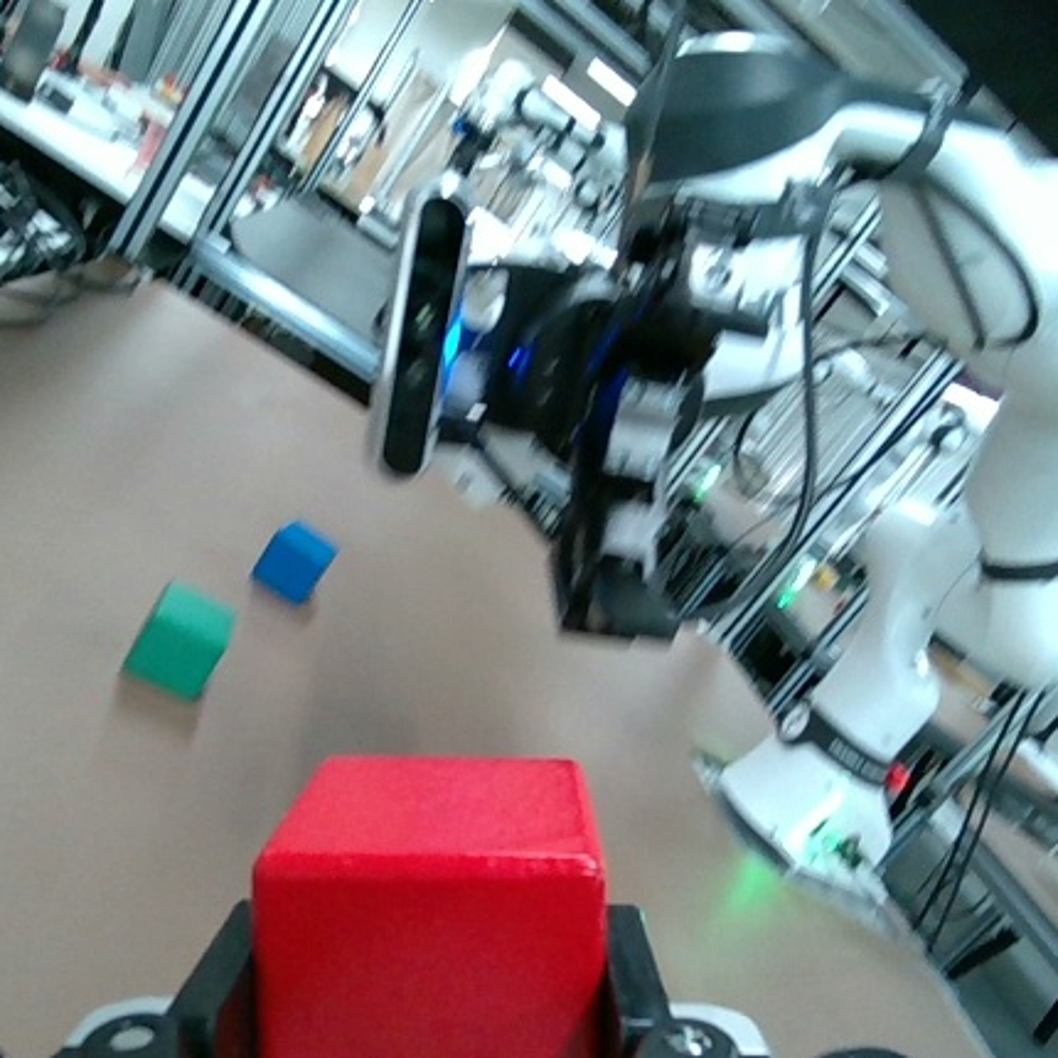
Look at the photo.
- To end up at the blue cube at (298, 552), does the block at (429, 891) have to move farther from the camera or closer to it? Return JSON.
- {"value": "farther"}
- Which horizontal direction should the blue cube at (298, 552) be moved so that it is in the centre of the image, not off to one side? Return JSON.
- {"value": "right"}
- Is the blue cube at (298, 552) wider than a width of 3 inches? Return JSON.
- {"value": false}
